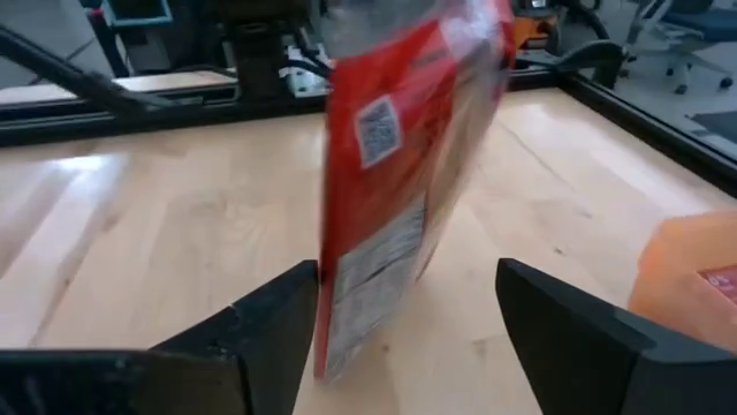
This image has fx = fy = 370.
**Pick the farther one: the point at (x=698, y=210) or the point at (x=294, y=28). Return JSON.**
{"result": "point at (x=294, y=28)"}

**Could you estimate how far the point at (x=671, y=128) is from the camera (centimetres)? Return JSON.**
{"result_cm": 34.5}

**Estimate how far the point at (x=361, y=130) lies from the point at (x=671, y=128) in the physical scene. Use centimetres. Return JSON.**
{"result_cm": 38.9}

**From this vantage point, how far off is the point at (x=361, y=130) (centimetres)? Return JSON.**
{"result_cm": 8.7}

